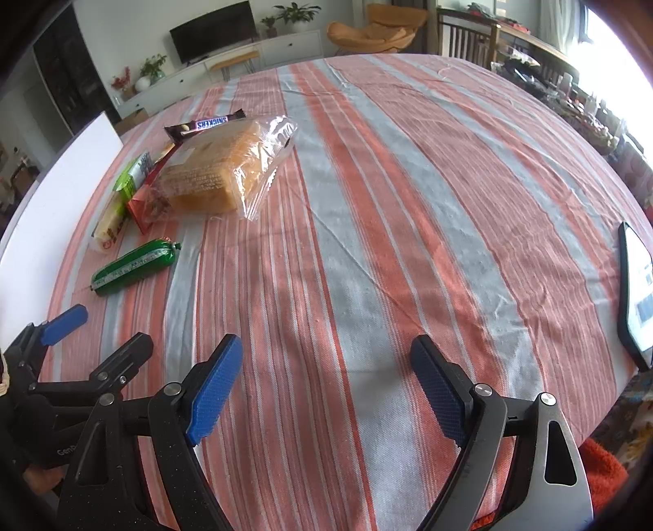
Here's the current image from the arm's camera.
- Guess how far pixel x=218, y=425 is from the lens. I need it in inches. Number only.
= 4.2
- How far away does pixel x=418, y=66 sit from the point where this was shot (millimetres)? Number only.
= 355
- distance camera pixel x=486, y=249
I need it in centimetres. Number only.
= 13.8
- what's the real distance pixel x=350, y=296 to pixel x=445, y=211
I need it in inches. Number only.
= 3.6
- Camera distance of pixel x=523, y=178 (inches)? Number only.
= 6.6
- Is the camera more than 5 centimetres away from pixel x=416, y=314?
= Yes.
